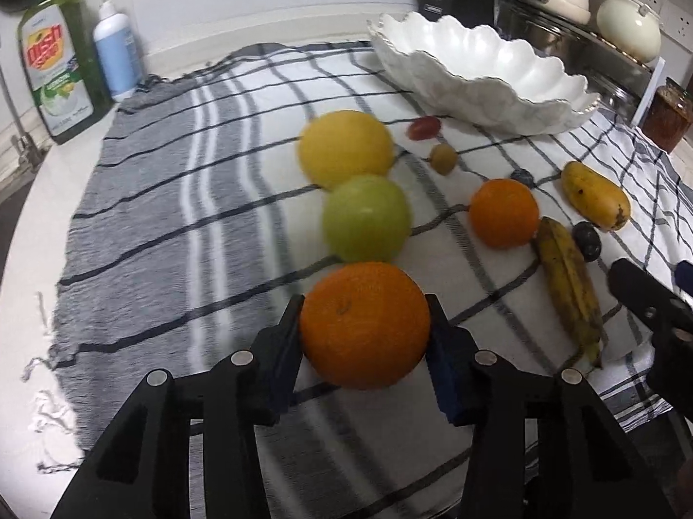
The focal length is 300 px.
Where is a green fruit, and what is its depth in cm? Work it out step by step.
Pixel: (367, 217)
Edge pixels: (322, 218), (411, 217)
Span in pixels = √((411 − 322)² + (218 − 217)²) = 89 px
Actual span ≈ 4.5 cm
Depth = focal length × actual span / span in pixels = 300 × 4.5 / 89 = 15.2 cm
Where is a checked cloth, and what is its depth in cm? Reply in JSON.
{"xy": [195, 230], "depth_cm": 17.4}
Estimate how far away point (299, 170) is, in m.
0.215
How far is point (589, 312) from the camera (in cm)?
12.5
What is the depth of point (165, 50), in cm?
33.6
